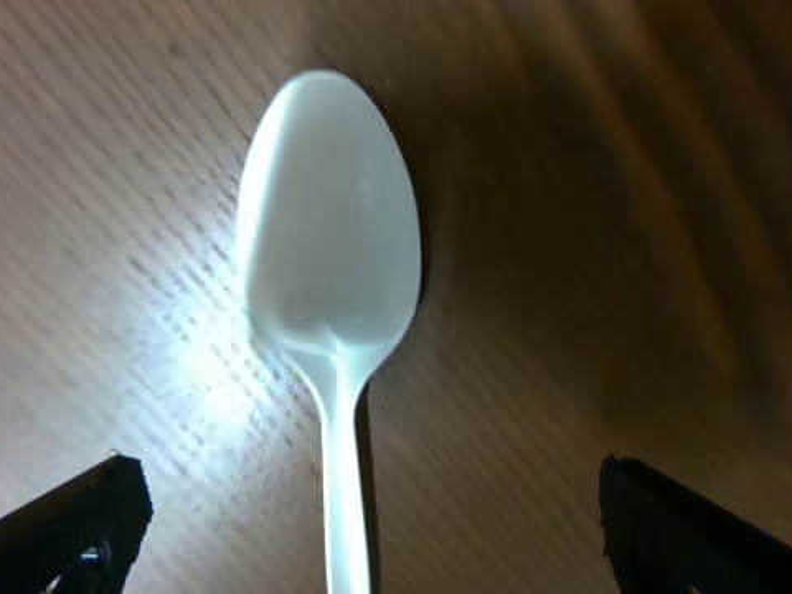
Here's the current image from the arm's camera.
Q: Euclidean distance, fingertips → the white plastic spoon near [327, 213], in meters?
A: 0.053
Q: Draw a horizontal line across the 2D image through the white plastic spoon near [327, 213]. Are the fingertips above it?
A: no
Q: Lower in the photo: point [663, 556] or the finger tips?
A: point [663, 556]
